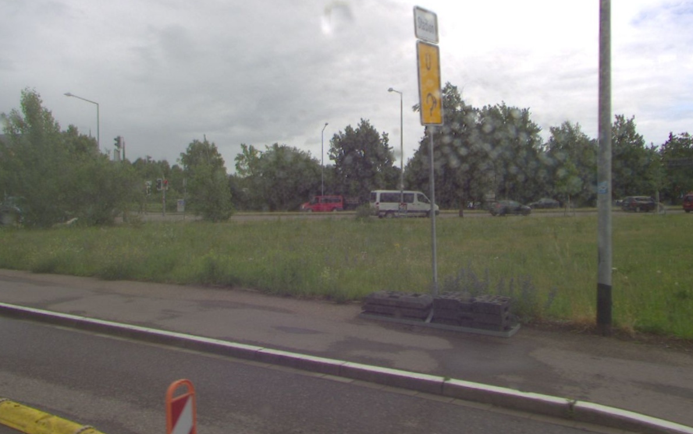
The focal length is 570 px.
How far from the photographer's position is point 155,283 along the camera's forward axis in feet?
32.4

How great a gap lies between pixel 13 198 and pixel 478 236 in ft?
64.6

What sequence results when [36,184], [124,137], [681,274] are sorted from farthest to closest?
[124,137], [36,184], [681,274]

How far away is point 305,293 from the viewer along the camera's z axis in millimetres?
8434

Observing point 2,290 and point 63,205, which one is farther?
point 63,205

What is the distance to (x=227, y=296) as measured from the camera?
8578mm

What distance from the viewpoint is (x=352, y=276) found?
9.28 metres

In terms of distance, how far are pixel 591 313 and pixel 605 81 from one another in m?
2.52

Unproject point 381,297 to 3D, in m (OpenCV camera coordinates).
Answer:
(0.43, 0.94, 6.97)

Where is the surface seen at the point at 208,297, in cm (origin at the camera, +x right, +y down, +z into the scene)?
(-205, 115, 854)

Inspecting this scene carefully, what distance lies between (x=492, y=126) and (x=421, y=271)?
36652mm

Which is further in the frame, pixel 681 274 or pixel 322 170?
pixel 322 170

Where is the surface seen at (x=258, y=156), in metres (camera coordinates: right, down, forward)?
(-10.84, -7.13, 70.20)

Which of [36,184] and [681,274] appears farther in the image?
[36,184]

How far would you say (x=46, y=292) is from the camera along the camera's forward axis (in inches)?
362

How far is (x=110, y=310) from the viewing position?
7728 mm

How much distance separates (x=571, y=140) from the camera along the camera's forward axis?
76.3 metres

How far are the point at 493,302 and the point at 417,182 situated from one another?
67937 millimetres

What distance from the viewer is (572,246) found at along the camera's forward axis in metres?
18.5

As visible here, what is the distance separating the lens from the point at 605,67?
19.7ft

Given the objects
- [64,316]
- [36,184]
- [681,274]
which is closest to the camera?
[64,316]

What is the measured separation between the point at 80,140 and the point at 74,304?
229 feet

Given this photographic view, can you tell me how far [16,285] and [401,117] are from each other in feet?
120
